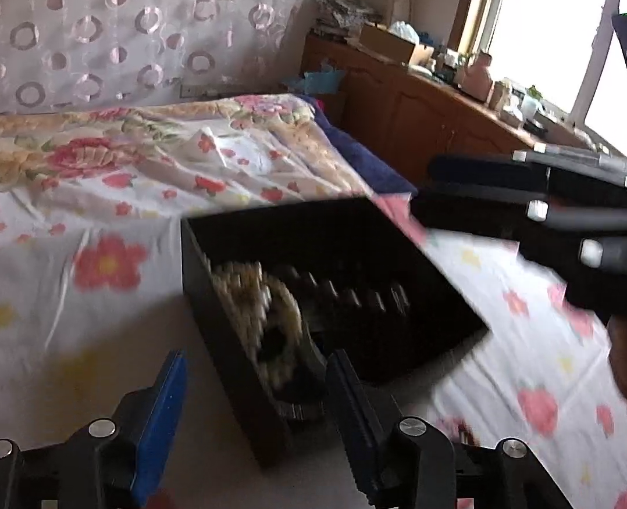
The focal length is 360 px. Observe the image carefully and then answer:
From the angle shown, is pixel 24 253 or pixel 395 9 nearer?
pixel 24 253

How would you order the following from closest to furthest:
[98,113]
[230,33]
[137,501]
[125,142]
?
[137,501] < [125,142] < [98,113] < [230,33]

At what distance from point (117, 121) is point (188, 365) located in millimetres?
1066

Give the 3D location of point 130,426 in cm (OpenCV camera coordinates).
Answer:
(-4.1, 4.0, 6.8)

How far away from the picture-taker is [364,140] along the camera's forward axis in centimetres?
177.1

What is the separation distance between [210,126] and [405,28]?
1.148m

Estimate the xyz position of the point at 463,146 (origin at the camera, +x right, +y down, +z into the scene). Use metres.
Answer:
(0.628, -0.443, 1.339)

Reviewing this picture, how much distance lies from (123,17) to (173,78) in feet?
1.526

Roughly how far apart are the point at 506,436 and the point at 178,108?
1226 mm

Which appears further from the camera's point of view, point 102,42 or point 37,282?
point 102,42

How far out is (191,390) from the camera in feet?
0.540

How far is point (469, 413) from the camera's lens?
196 millimetres

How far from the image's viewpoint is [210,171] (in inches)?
32.13

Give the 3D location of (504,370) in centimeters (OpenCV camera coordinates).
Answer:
(14.7, 8.3, 23.1)

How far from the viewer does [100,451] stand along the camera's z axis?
5.7 centimetres

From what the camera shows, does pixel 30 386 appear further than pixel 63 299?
No

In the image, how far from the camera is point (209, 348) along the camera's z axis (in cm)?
17.9

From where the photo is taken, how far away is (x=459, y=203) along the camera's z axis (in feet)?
0.397

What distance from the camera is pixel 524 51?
1406 mm

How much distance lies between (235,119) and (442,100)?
2.862 feet

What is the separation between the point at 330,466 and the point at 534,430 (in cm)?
15.7

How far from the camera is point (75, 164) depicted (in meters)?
0.728

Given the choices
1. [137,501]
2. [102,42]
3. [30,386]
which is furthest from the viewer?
[102,42]
